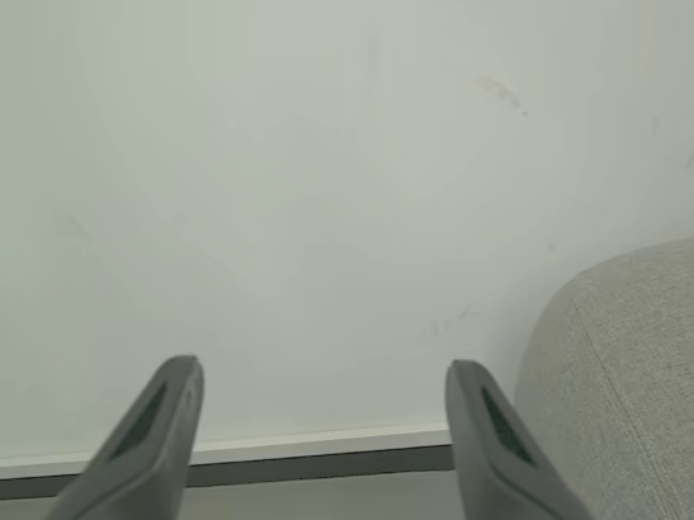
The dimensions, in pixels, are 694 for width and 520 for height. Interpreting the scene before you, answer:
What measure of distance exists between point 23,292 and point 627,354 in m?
0.609

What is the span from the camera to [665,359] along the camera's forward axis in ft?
1.107

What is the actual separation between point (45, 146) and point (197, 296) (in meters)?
0.205

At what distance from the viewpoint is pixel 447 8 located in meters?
0.525

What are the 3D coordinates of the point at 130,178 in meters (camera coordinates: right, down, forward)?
(-0.213, -0.079, 0.605)

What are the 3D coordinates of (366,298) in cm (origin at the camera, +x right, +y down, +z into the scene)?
(1.7, 4.1, 64.5)

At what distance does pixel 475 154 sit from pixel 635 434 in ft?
1.059

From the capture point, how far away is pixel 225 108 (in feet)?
1.873

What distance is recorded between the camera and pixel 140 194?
611 millimetres

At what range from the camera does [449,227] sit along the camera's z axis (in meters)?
0.606

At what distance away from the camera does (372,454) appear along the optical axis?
2.402ft

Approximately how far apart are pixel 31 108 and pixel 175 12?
0.170 metres

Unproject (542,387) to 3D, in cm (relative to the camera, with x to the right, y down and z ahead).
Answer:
(13.3, 8.8, 42.0)

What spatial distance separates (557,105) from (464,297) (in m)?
0.200

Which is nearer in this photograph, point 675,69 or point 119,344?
point 675,69

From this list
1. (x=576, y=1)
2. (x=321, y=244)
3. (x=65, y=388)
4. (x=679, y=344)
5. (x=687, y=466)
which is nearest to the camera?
(x=687, y=466)

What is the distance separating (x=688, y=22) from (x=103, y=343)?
64.8cm

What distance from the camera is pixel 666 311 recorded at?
36.9 cm

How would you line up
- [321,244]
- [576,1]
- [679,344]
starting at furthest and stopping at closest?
[321,244]
[576,1]
[679,344]

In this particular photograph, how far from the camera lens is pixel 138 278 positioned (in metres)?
0.651

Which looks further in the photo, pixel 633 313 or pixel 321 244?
pixel 321 244

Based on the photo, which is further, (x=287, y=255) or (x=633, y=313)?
(x=287, y=255)

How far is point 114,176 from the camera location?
0.605 metres
